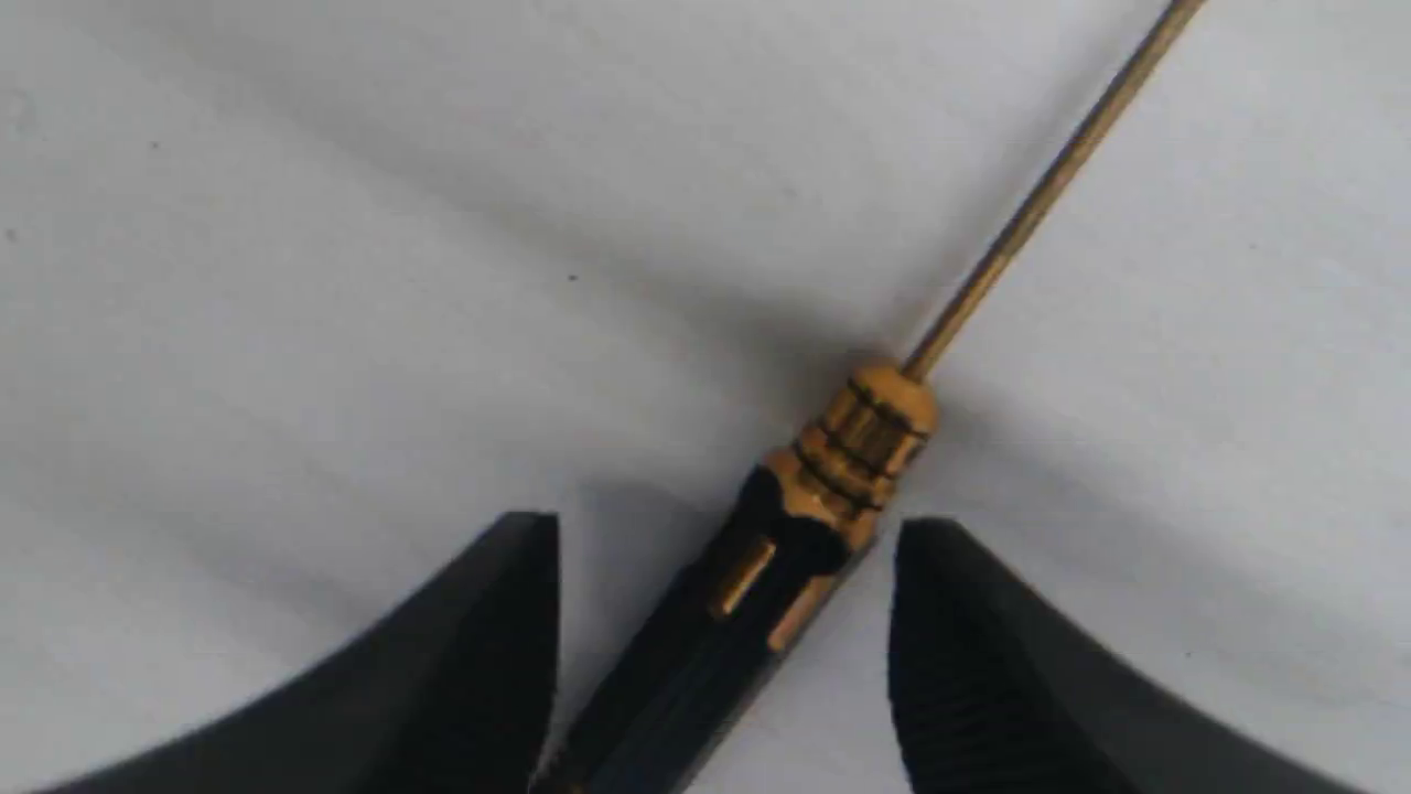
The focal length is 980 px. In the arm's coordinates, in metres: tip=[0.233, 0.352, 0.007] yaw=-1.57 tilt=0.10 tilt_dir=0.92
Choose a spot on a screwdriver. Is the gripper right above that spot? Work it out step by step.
Screwdriver: at (848, 452)
Going straight down, the gripper lands at: (728, 567)
Gap right in the image ≈ 0.014 m
Gap up in the image ≈ 0.015 m
Image right, in the arm's axes = (cos(yaw), sin(yaw)) = (cos(-1.57), sin(-1.57)) = (0.001, -1.000)
Image up, in the arm's axes = (-sin(yaw), cos(yaw)) = (1.000, 0.001)
Move = gap right × image right + gap up × image up = 0.014 × (0.001, -1.000) + 0.015 × (1.000, 0.001) = (0.015, -0.014) m
Target = tip + move = (0.233, 0.352) + (0.015, -0.014) = (0.248, 0.338) m
Distance to move = √(0.015² + (-0.014)²) = 0.021 m
Lined up (within 0.02 m)? 0.021 ≥ 0.02, so no
